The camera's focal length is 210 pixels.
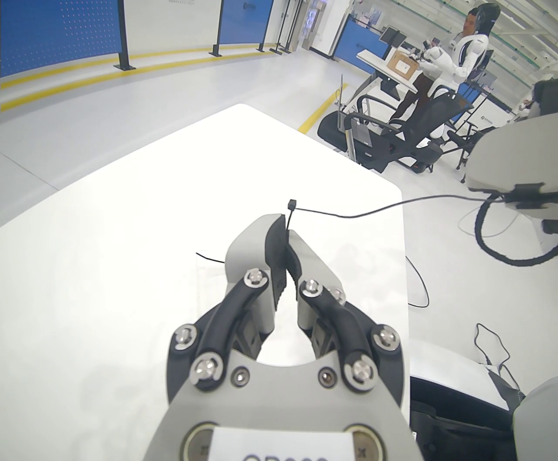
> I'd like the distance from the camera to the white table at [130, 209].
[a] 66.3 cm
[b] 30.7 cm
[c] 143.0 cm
b
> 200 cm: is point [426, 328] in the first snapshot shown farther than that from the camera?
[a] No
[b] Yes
a
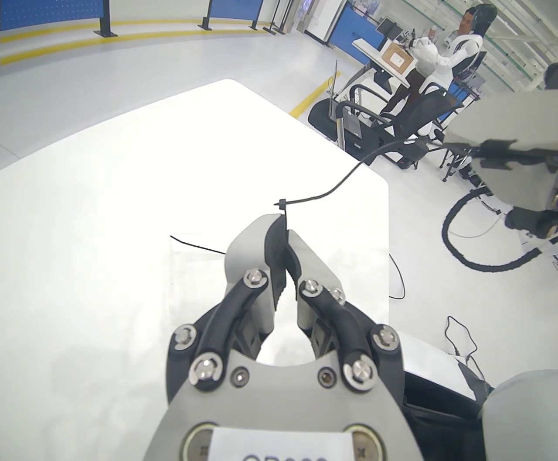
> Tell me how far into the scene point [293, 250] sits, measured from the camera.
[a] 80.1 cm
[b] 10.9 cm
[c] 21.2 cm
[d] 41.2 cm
b
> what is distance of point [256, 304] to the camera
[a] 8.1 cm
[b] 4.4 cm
a
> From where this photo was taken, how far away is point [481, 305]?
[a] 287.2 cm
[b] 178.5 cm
b
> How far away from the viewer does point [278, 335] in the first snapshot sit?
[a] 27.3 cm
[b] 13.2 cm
a
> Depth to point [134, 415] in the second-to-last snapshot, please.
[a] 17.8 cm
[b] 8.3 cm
a
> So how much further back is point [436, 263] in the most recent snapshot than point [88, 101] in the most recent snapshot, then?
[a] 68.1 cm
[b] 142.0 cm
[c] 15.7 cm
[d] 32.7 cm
a
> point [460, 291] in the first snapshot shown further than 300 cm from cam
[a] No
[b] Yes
a
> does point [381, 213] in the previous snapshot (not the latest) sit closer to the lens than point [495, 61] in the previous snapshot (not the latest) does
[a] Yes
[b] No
a
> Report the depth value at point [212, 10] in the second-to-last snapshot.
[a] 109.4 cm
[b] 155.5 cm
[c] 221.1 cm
c
